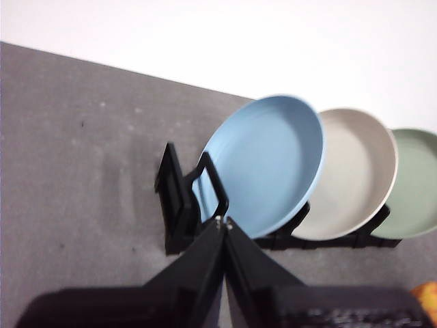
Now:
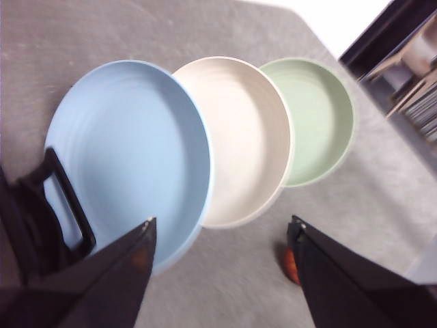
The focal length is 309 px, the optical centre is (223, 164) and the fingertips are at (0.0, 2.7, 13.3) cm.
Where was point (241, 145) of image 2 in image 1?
[351, 177]
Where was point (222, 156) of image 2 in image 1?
[332, 186]
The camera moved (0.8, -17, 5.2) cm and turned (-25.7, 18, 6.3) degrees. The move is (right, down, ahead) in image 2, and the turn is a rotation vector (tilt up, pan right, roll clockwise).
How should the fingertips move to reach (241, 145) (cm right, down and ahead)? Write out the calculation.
In image 1: (351, 177)
Lens distortion: small
Corrected for the turn = (351, 177) rotated by (25.7, -18, -6.3) degrees = (245, 25)
Parallax in y = 25 − 145 = -120 px
Pixels from centre = 25 − 164 = -139 px
Depth = (focal length × move down − pixels from centre × move ahead) / parallax = (309 × (-17) − (-139) × 5.2) / (-120) = (-5253 − (-722.8)) / (-120) = -4530.2 / (-120) = 37.8 cm
Right of the camera = (x − centre x) × depth / focal length = (241 − 223) × 37.8 / 309 = 2.2 cm
Down from the camera = (y − centre y) × depth / focal length = (145 − 164) × 37.8 / 309 = -2.3 cm
Offset = (right, down, depth) − fingertips = (2.2, -2.3, 37.8) − (0.0, 2.7, 13.3) = (2.2, -5.0, 24.5) cm
If I closed now, would that point be between the fingertips? no
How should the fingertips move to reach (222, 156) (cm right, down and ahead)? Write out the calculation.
In image 1: (332, 186)
Lens distortion: small
Corrected for the turn = (332, 186) rotated by (25.7, -18, -6.3) degrees = (227, 36)
Parallax in y = 36 − 156 = -120 px
Pixels from centre = 36 − 164 = -128 px
Depth = (focal length × move down − pixels from centre × move ahead) / parallax = (309 × (-17) − (-128) × 5.2) / (-120) = (-5253 − (-665.6)) / (-120) = -4587.4 / (-120) = 38.2 cm
Right of the camera = (x − centre x) × depth / focal length = (222 − 223) × 38.2 / 309 = -0.1 cm
Down from the camera = (y − centre y) × depth / focal length = (156 − 164) × 38.2 / 309 = -1.0 cm
Offset = (right, down, depth) − fingertips = (-0.1, -1.0, 38.2) − (0.0, 2.7, 13.3) = (-0.1, -3.7, 24.9) cm
If I closed now, would that point be between the fingertips? no
